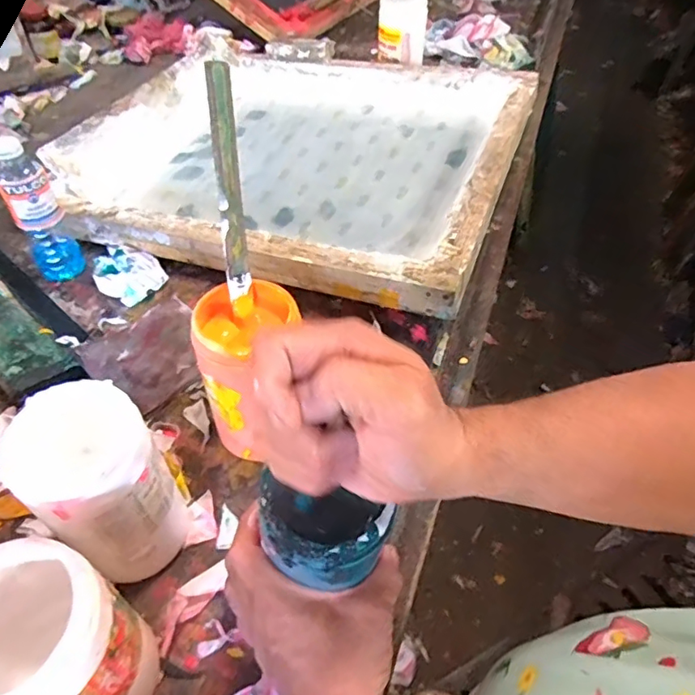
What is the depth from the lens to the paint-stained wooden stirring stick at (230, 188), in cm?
45.3
